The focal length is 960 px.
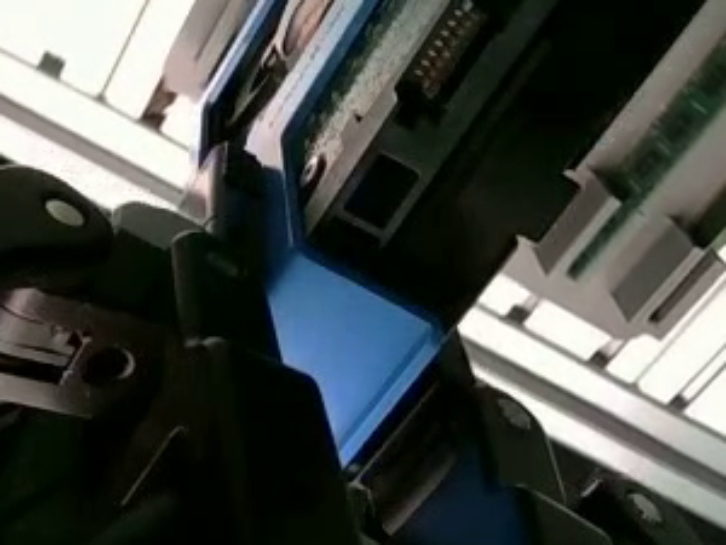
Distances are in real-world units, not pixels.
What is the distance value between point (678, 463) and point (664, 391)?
0.042 metres

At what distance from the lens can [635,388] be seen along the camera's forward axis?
407mm

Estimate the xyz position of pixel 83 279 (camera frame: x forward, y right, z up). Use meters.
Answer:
(0.107, -0.032, -0.001)

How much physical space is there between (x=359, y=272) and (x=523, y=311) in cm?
26.4

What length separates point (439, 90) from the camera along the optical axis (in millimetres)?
124

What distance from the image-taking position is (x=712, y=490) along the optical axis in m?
0.431

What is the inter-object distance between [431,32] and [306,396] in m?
0.052

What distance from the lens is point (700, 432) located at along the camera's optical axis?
0.416 metres

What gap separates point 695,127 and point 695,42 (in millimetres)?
29

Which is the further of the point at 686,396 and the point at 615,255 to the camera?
the point at 686,396

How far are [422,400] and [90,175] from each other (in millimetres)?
243

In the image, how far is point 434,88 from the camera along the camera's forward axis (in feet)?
0.408

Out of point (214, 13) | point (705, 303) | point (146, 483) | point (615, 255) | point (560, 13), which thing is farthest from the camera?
point (705, 303)

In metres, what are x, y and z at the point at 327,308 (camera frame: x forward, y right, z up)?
(0.129, -0.005, -0.005)

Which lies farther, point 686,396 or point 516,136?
point 686,396

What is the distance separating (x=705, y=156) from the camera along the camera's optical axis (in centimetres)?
35.1

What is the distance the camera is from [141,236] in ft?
0.398

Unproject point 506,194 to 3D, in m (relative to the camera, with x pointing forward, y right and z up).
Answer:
(0.126, 0.018, 0.010)

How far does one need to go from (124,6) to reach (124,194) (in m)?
0.069

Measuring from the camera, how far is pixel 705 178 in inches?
13.97

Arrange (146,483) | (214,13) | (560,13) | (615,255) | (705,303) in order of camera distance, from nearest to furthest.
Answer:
(146,483) < (560,13) < (214,13) < (615,255) < (705,303)

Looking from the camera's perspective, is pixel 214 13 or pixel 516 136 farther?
pixel 214 13

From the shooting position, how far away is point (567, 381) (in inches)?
15.84
